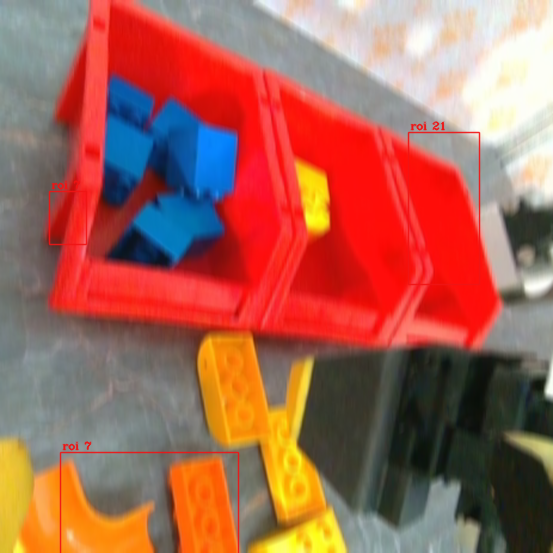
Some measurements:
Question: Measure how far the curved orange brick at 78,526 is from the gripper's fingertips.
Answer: 5.7 inches

